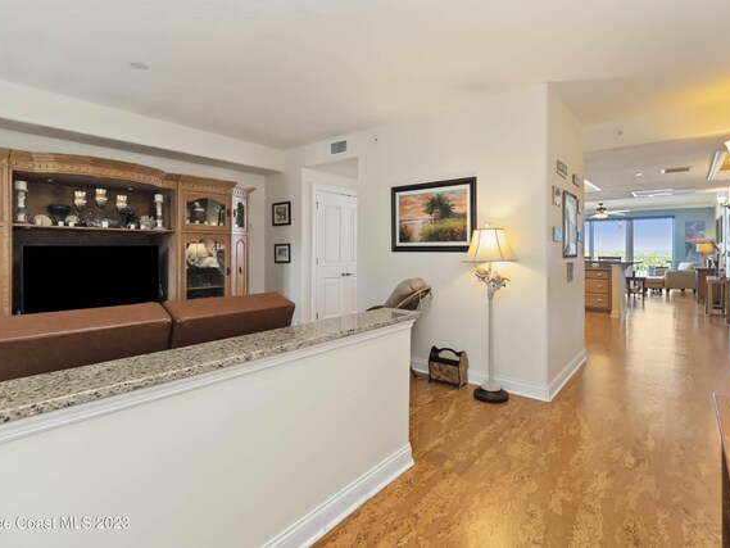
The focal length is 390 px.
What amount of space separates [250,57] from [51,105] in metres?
2.08

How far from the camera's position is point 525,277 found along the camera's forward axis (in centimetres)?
335

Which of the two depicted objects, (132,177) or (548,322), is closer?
(548,322)

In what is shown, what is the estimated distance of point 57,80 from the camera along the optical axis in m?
3.29

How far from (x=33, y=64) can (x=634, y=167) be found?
704 centimetres

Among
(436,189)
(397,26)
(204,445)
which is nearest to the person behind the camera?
(204,445)

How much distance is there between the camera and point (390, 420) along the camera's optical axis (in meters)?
2.09

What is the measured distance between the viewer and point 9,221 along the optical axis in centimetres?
333

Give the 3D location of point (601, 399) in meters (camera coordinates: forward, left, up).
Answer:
(3.17, -1.95, -1.04)

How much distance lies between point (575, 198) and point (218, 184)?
13.1ft

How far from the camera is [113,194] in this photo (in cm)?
432

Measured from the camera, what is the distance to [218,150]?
481 centimetres

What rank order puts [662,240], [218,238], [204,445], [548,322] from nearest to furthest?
[204,445], [548,322], [218,238], [662,240]

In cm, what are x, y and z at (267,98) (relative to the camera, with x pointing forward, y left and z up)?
(363, 89, 162)

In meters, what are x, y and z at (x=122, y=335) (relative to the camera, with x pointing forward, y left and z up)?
(1.36, 0.82, -0.21)

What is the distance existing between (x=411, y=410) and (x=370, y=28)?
2678 mm

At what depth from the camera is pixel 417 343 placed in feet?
13.3

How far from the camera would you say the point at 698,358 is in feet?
14.0

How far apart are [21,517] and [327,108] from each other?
3.68 meters

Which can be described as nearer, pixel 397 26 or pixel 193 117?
pixel 397 26

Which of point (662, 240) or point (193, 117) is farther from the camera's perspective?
point (662, 240)

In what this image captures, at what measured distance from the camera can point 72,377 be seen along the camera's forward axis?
1052 millimetres

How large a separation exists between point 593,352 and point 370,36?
424 cm
